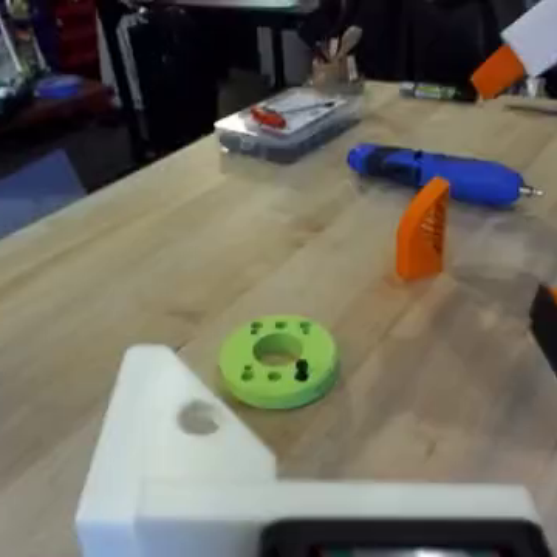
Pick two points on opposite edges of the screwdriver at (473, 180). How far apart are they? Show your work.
Actual span ≈ 22.0 cm
Opposite edges: (349, 162), (541, 191)
Span in pixels = √((541 − 349)² + (191 − 162)²) = 194 px
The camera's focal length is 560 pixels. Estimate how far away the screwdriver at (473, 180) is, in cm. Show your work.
Distance = focal length × actual span / span in pixels = 560 × 22.0 / 194 = 63.5 cm
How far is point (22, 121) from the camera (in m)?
1.426
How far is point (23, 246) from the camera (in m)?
0.632
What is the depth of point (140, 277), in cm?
55.7
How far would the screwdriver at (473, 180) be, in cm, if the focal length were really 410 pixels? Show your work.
Distance = focal length × actual span / span in pixels = 410 × 22.0 / 194 = 46.5 cm
